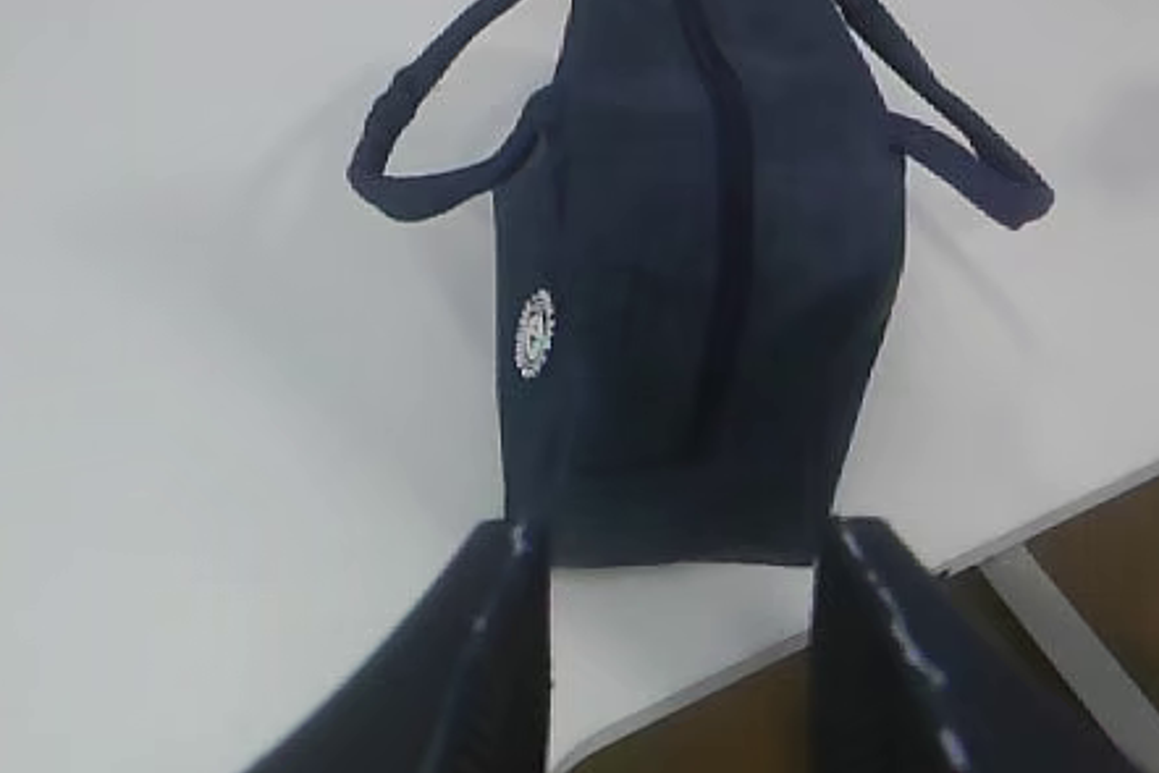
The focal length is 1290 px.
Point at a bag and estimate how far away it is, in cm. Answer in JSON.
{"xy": [696, 189], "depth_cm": 38.7}
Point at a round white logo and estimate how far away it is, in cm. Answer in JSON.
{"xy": [533, 339], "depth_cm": 48.4}
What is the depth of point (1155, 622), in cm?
136.2
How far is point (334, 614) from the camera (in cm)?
48.9
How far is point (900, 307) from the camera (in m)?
0.611
